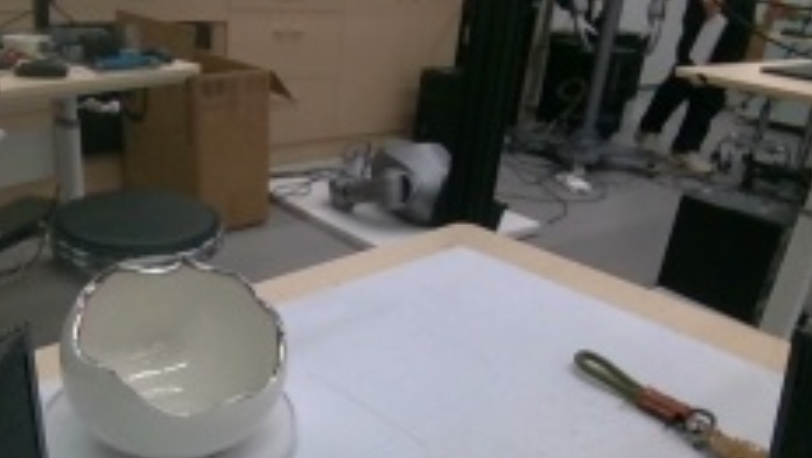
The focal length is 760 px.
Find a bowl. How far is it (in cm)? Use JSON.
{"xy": [173, 333], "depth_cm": 50.5}
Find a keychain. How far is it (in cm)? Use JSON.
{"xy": [691, 421], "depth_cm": 55.0}
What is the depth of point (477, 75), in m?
1.738
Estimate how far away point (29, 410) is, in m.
0.089
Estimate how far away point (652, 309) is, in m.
0.759
